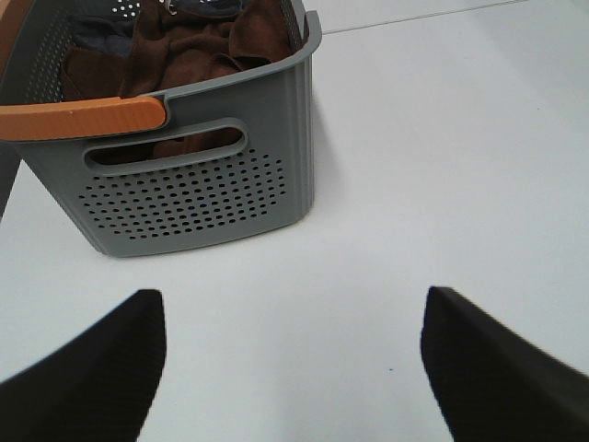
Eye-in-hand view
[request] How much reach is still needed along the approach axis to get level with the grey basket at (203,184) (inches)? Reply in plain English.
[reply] The axial distance from the jaws to the grey basket at (203,184) is 10.1 inches.
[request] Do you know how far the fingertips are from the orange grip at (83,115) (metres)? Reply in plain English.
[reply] The straight-line distance between the gripper tips and the orange grip at (83,115) is 0.242 metres.
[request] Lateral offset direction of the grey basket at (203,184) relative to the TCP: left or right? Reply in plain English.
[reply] The grey basket at (203,184) lies to the gripper's left.
